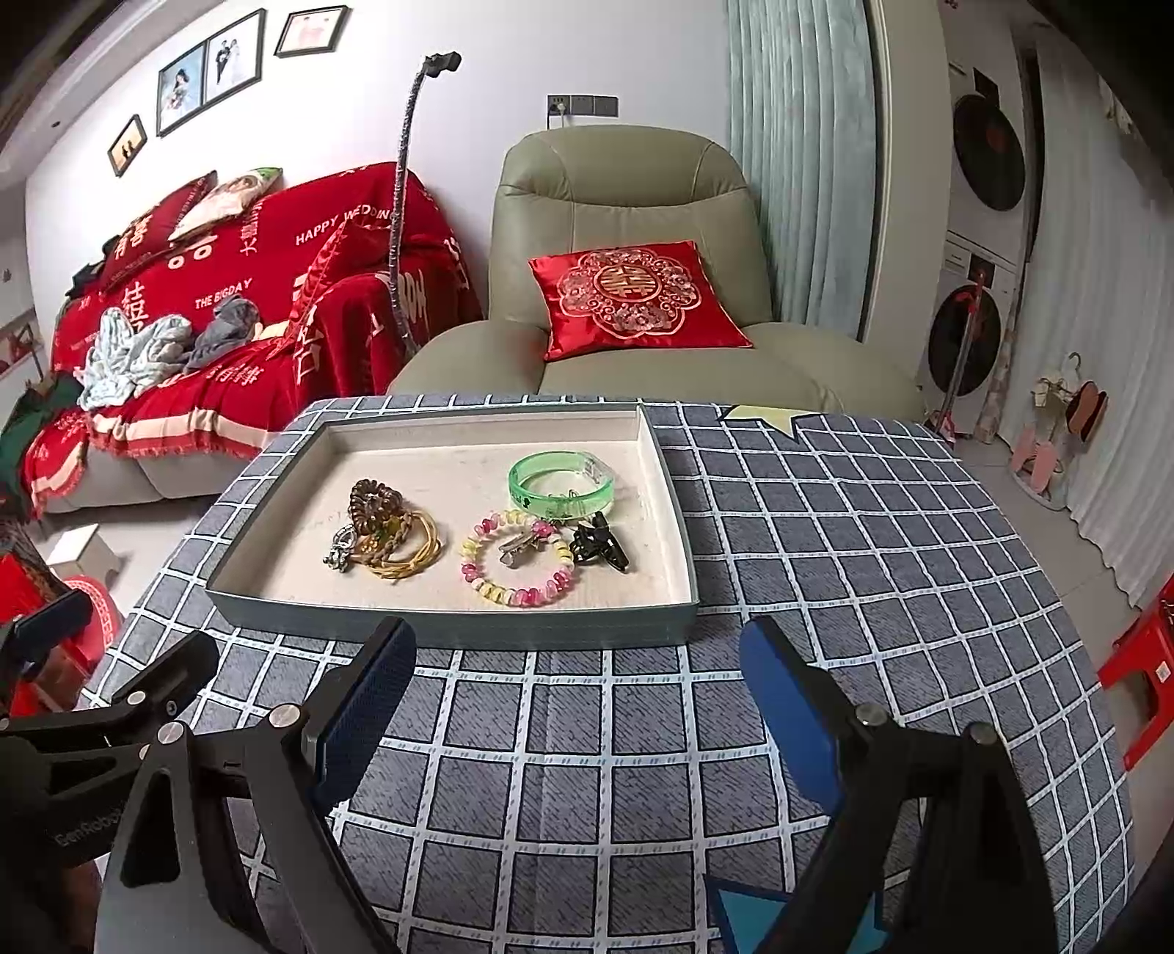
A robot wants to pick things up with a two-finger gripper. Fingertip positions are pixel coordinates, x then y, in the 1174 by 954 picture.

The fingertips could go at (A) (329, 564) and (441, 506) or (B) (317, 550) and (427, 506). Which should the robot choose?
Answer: B

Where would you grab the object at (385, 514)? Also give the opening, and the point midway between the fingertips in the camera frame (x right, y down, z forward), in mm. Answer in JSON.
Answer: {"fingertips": [[329, 541], [449, 527]], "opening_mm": 89, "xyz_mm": [-127, 22, 286]}

